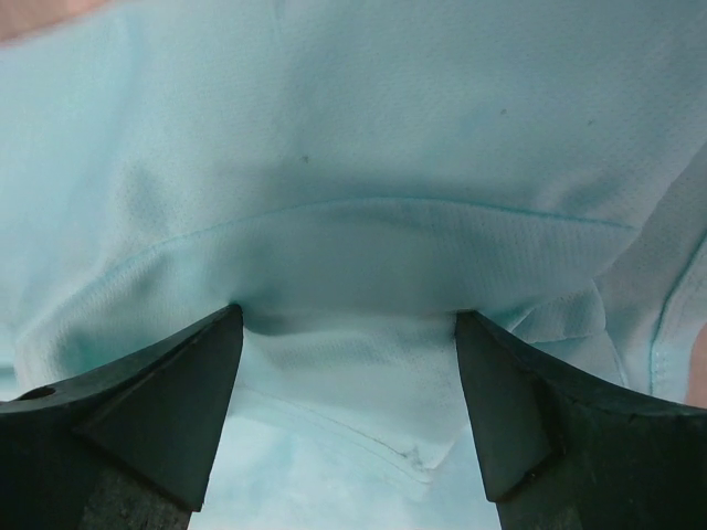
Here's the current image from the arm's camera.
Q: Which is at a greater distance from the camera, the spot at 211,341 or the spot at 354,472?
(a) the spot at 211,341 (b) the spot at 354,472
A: b
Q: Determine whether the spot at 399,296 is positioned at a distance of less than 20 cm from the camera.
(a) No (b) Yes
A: b
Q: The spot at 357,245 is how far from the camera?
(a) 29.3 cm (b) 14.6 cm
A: b
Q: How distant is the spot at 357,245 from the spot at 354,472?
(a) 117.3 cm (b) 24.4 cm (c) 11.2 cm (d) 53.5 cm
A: c
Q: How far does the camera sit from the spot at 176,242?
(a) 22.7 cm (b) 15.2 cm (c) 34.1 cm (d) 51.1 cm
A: b
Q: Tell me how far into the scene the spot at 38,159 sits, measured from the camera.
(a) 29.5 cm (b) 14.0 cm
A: b
